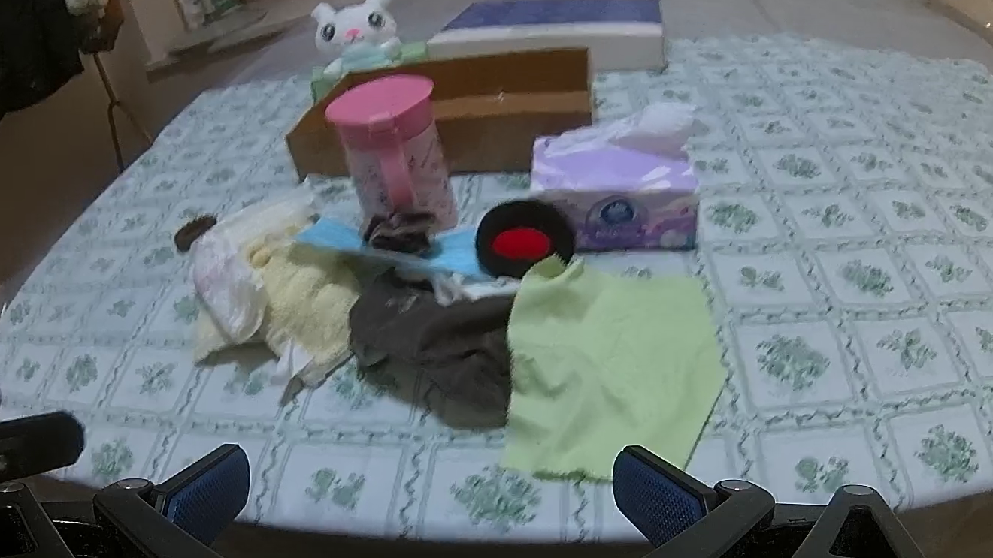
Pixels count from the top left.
[request] Let me know whether the pink-lidded cup exceeds 100 mm in width.
[1] Yes
[2] No
[reply] 2
[request] Which sits further from the lens, the green cloth at (613, 360) or the pink-lidded cup?
[1] the pink-lidded cup
[2] the green cloth
[reply] 1
[request] Checking: how far is the blue face mask at (451, 242) from the cardboard box at (492, 134)?
[1] 147 mm
[2] 81 mm
[reply] 1
